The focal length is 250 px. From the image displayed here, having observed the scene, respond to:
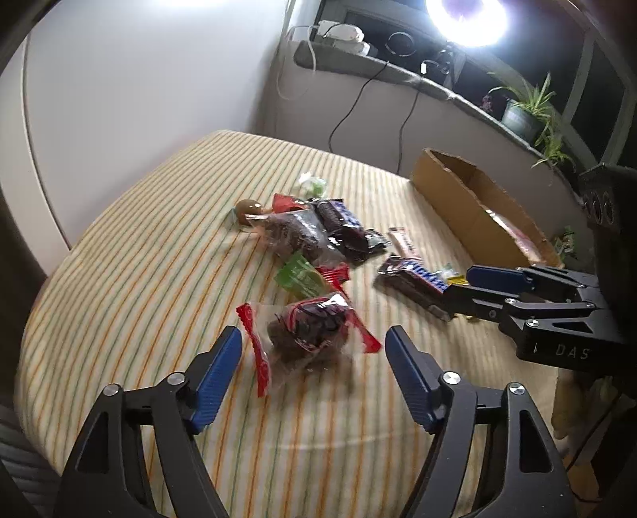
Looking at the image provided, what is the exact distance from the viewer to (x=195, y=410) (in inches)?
2.40

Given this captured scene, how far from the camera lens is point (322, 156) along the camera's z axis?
33.6cm

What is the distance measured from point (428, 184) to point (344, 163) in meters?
0.130

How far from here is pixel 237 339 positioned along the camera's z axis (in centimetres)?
10.5

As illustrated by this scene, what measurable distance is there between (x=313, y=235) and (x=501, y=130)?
0.729 m

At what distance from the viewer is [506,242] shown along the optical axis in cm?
20.9

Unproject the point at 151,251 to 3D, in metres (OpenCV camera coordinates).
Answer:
(-0.127, -0.011, 0.160)

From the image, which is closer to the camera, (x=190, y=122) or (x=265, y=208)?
(x=265, y=208)

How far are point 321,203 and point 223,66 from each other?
33.5 cm

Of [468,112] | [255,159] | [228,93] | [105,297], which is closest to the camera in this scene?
[105,297]

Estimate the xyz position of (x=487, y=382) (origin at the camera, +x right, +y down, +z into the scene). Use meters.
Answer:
(0.145, 0.098, 0.149)

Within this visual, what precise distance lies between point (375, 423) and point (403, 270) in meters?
0.119

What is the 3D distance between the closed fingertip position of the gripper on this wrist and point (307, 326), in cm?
1.3

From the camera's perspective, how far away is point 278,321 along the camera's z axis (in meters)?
0.124

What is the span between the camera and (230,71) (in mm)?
324

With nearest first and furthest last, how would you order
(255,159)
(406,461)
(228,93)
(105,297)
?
(406,461) < (105,297) < (255,159) < (228,93)

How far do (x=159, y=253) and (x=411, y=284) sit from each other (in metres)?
0.201

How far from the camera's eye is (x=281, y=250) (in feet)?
0.572

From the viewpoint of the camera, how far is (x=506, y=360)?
168mm

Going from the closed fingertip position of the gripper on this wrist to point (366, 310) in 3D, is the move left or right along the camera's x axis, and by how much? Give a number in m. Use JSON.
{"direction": "right", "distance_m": 0.038}

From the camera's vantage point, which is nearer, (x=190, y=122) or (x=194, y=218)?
(x=194, y=218)

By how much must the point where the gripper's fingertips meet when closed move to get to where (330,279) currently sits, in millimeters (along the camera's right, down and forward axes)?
(11, -25, 33)

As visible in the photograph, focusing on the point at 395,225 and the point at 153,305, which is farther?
the point at 395,225

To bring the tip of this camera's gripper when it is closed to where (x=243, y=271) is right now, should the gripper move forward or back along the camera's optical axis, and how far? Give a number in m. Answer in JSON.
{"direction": "forward", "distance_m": 0.040}

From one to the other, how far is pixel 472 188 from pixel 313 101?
1.462 ft

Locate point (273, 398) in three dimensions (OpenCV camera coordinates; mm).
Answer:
(-22, 72, 118)

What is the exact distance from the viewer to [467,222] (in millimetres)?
263
